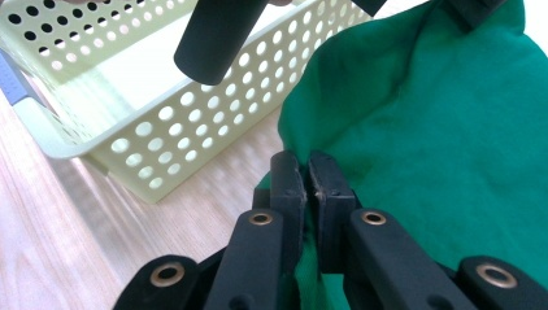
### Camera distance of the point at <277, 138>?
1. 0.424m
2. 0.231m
2

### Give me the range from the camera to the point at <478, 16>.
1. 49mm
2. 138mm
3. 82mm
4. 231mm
2

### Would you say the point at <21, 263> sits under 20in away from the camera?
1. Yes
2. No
1

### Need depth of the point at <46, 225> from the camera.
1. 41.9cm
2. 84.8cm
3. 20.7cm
3

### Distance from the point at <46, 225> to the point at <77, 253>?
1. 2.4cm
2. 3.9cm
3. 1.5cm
2

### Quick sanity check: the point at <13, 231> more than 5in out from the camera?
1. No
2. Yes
2

